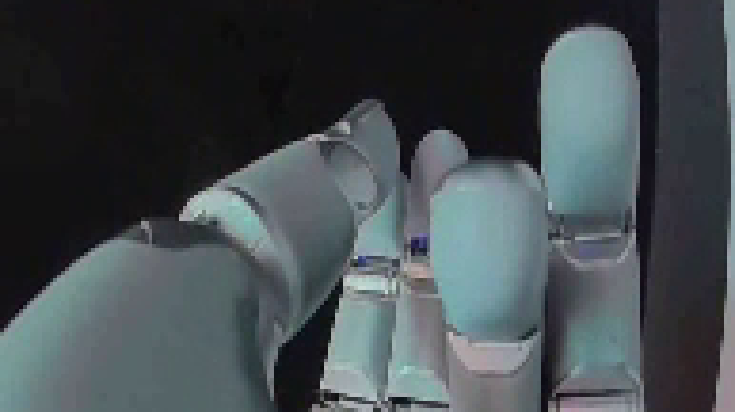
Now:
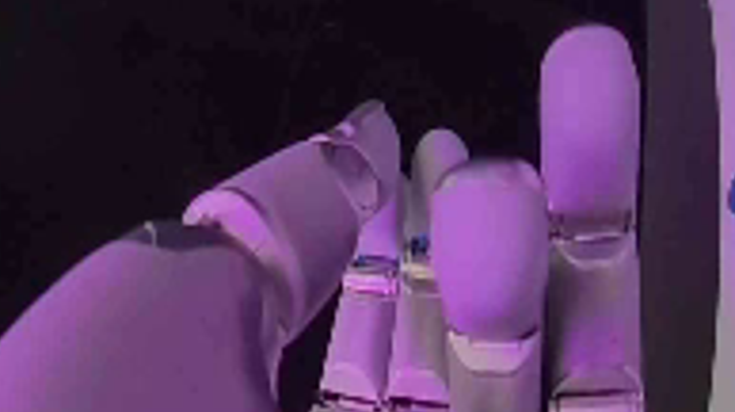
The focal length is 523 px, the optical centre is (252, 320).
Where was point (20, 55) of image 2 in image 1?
[29, 29]
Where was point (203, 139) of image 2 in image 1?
[215, 99]
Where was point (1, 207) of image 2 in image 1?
[16, 180]
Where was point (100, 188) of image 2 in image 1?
[114, 154]
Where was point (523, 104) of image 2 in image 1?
[531, 51]
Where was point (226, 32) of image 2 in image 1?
out of view
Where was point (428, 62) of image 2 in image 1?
[436, 14]
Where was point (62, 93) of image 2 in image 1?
[73, 63]
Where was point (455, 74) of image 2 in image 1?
[462, 24]
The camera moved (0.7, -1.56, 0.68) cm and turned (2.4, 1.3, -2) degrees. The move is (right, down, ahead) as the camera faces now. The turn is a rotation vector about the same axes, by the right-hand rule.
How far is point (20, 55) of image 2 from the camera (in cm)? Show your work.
Match in image 1: (29, 29)
Lens distortion: too large to triangulate
Depth by eye ≈ 73.0 cm
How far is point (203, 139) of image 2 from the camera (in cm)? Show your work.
Match in image 1: (215, 99)
Lens distortion: too large to triangulate
Depth by eye ≈ 60.7 cm
